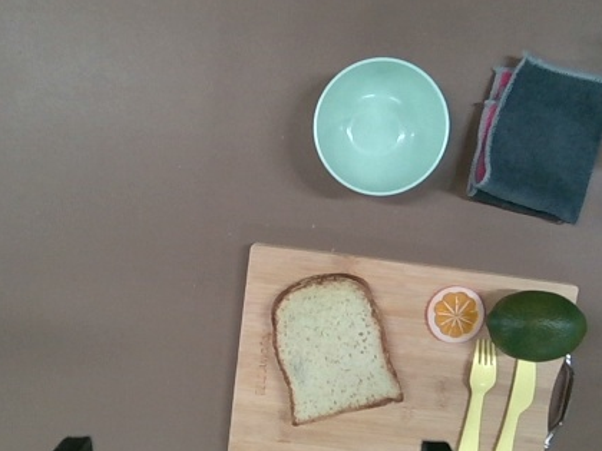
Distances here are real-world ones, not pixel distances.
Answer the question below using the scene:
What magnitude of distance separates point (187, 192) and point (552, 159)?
0.358 metres

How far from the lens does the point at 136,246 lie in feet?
1.868

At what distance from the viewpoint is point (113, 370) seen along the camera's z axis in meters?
0.582

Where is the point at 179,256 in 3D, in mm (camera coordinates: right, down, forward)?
(-125, 33, 570)

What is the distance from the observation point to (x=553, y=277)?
56.4 cm

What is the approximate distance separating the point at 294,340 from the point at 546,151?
12.10 inches

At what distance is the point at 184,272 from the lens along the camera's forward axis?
57.1 cm

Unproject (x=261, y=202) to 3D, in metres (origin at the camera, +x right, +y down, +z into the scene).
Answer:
(-0.040, -0.023, 0.563)

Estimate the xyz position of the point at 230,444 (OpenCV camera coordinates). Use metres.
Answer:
(-0.075, 0.233, 0.576)

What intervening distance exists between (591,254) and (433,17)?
0.285 metres

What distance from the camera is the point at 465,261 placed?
564 mm

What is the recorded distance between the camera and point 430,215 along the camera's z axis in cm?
56.1

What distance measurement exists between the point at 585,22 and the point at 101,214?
514mm

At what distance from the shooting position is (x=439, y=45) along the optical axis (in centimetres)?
54.6

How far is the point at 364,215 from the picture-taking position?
0.563m

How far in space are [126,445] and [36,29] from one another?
44.1cm

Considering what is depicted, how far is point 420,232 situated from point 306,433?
0.793 feet

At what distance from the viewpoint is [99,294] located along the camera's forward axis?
57.4 centimetres
